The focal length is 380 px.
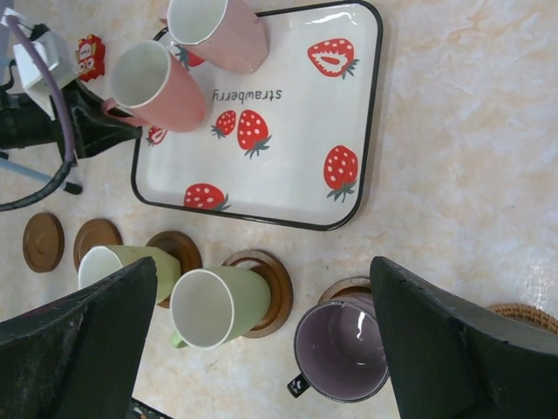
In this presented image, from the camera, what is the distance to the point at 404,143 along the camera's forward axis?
16.27 inches

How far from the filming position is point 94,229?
0.611 meters

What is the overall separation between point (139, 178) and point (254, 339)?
0.297 m

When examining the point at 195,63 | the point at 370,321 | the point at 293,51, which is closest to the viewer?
the point at 370,321

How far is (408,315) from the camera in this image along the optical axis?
109 millimetres

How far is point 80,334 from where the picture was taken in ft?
0.283

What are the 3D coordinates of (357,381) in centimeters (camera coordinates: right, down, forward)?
(7.4, 16.5, 35.8)

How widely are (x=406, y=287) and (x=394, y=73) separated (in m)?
0.369

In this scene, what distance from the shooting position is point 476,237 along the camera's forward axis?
37.6cm

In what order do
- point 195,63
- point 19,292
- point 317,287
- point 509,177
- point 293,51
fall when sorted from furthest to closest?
1. point 19,292
2. point 195,63
3. point 293,51
4. point 317,287
5. point 509,177

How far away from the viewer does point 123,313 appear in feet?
0.366

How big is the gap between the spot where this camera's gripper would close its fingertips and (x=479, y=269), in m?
0.307

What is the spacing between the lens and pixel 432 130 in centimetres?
40.1

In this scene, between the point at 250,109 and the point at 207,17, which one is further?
the point at 250,109

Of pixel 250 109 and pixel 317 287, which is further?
pixel 250 109

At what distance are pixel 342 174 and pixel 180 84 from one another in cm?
21.7

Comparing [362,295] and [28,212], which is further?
[28,212]

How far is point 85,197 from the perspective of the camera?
0.640m

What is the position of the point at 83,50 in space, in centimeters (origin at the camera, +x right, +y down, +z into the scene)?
(-33.8, -27.5, 64.2)

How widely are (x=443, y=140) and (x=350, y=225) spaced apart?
13.3cm

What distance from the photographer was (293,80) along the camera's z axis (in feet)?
1.553

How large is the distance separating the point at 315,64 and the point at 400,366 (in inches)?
16.25

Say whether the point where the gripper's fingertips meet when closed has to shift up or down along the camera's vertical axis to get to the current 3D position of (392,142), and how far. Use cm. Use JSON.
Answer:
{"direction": "up", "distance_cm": 9.5}

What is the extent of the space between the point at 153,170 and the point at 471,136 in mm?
429

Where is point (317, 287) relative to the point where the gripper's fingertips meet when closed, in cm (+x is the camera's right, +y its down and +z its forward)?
(5.2, 7.1, 29.8)

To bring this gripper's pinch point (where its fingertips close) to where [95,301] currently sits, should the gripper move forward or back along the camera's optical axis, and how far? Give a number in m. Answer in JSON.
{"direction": "back", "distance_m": 0.053}

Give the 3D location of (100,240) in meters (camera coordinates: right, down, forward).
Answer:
(-0.289, 0.050, 0.603)
